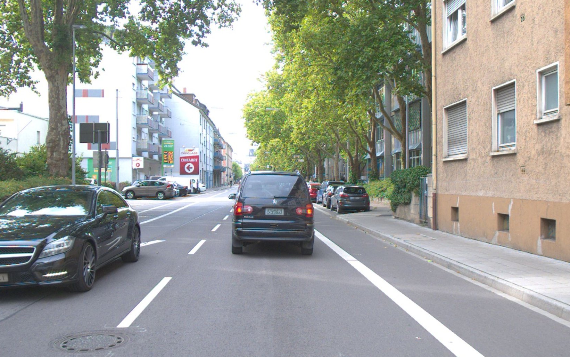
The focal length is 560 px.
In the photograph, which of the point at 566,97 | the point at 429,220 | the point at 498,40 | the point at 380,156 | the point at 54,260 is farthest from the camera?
the point at 380,156

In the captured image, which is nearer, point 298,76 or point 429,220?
point 429,220

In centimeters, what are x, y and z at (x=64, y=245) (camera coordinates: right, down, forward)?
(-298, 86, 756)

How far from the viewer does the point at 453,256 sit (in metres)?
11.1

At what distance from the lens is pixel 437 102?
670 inches

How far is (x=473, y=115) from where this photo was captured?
14320 mm

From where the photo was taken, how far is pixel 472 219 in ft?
47.2

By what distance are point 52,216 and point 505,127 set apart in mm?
9912

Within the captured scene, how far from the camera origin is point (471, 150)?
14437 mm

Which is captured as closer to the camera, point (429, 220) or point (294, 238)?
point (294, 238)

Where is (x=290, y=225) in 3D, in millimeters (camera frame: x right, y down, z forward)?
(115, 872, 10868)

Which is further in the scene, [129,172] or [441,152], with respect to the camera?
[129,172]

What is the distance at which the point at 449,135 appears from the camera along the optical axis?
16.3m

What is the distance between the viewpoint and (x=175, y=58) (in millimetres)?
38635

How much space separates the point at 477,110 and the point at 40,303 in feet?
36.3

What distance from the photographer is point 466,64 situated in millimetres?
14755

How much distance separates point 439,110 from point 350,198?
41.9ft

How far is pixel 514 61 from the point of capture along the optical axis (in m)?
12.0

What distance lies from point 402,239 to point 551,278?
655 centimetres

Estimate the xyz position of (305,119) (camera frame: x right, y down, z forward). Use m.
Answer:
(1.65, -4.59, 46.05)

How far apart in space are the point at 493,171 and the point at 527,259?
3.35 m

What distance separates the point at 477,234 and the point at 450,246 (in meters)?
1.98

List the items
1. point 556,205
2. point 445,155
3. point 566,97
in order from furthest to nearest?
point 445,155 → point 556,205 → point 566,97
